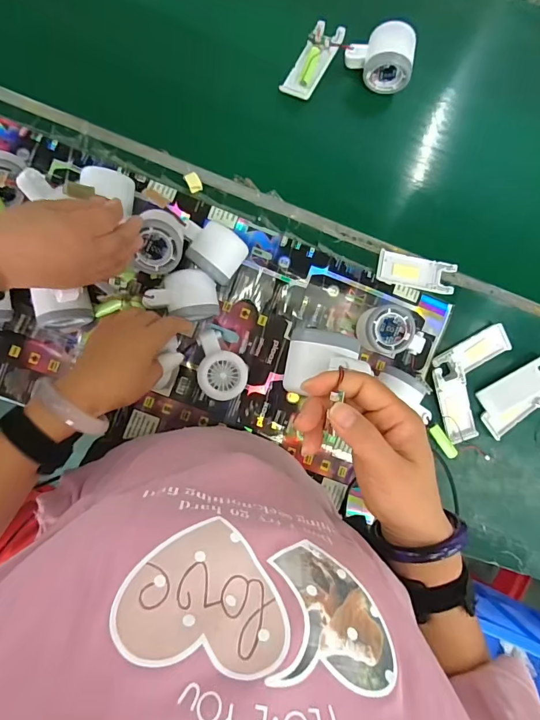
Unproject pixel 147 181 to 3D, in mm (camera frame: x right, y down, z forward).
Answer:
(-150, -219, 501)

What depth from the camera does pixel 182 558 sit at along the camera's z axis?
0.648ft

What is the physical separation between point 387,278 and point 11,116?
50.7 centimetres

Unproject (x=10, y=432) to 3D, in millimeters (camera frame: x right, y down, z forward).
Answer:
(-221, 62, 347)

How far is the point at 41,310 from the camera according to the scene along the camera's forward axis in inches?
17.82

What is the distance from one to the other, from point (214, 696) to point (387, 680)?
0.265 ft

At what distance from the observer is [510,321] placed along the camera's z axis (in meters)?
0.548

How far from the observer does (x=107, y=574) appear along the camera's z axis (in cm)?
18.3

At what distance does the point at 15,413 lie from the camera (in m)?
0.354

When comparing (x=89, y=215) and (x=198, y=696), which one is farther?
(x=89, y=215)

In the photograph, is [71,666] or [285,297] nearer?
[71,666]

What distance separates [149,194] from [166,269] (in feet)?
0.296

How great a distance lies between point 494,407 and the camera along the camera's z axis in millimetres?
549

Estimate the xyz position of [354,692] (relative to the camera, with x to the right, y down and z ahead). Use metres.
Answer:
(0.037, 0.146, 0.179)

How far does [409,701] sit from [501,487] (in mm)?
450

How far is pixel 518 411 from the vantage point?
55.2 cm

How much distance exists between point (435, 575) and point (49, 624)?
0.812ft

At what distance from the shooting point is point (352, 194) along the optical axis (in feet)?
4.254

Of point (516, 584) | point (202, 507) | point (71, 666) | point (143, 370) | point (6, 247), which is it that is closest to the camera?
point (71, 666)

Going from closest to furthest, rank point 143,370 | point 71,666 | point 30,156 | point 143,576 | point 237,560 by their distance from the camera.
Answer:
1. point 71,666
2. point 143,576
3. point 237,560
4. point 143,370
5. point 30,156

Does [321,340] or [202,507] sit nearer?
[202,507]

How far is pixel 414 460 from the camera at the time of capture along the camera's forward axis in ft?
0.857

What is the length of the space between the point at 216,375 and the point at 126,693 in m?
0.335
